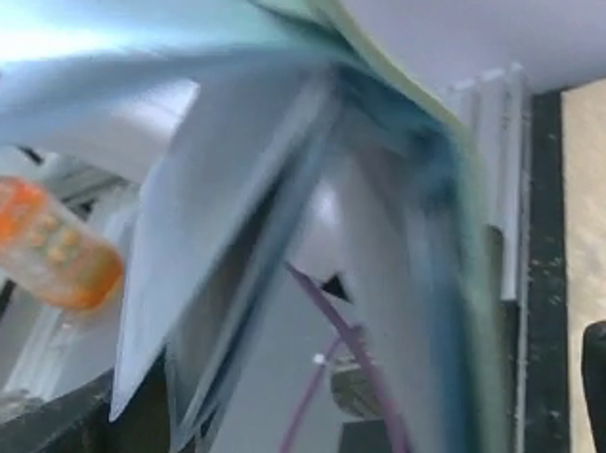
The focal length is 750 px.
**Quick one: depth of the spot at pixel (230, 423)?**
It's 23.9 inches away.

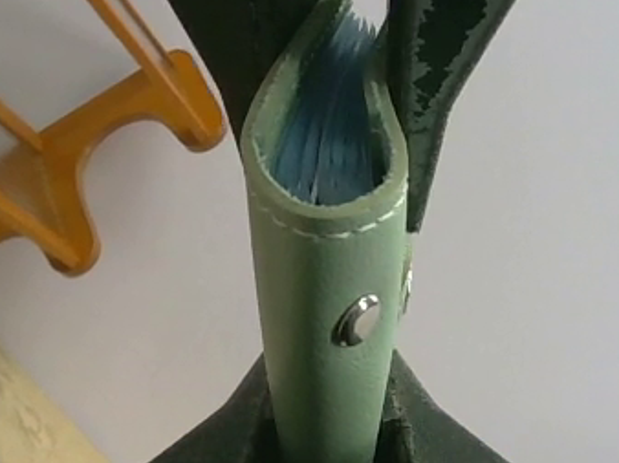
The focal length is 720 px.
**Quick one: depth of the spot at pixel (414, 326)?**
It's 29.8 inches away.

